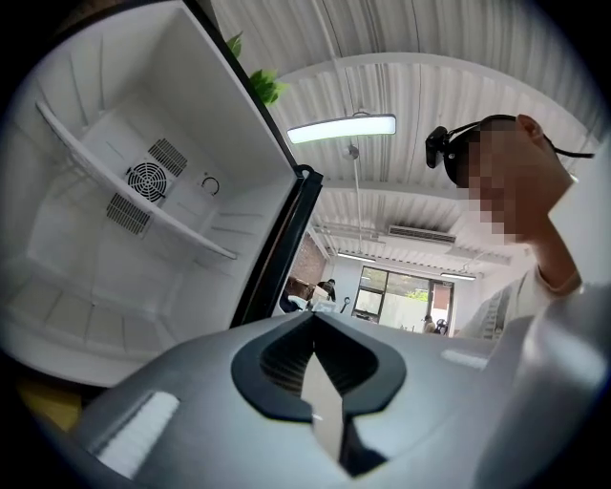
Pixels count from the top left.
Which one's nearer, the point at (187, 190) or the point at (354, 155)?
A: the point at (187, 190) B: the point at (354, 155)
A
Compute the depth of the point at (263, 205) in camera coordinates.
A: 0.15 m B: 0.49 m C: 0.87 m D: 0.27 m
D
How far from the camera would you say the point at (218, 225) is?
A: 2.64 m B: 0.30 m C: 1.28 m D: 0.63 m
B
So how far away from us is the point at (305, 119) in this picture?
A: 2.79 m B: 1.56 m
B
